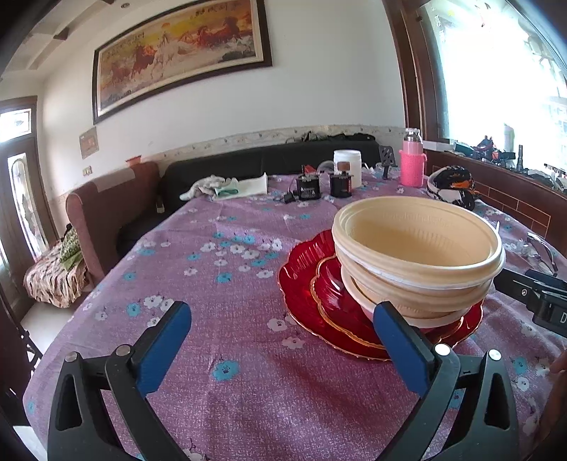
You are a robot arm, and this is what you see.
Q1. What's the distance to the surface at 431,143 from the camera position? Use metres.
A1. 1.126

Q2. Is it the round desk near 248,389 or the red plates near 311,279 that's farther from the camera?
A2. red plates

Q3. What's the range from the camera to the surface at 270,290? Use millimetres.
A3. 250

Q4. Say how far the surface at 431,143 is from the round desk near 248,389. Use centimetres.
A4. 162.9

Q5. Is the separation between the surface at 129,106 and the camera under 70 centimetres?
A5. no

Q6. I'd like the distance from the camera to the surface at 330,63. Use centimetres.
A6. 140.7

